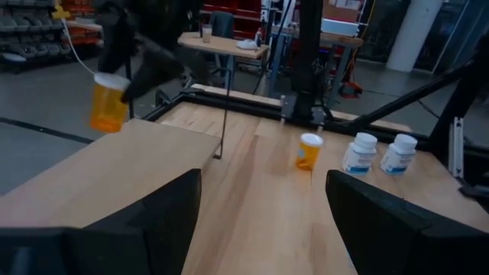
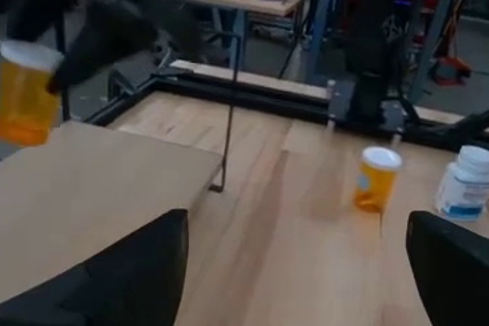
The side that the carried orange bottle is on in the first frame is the left.
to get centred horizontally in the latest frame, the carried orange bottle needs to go right.
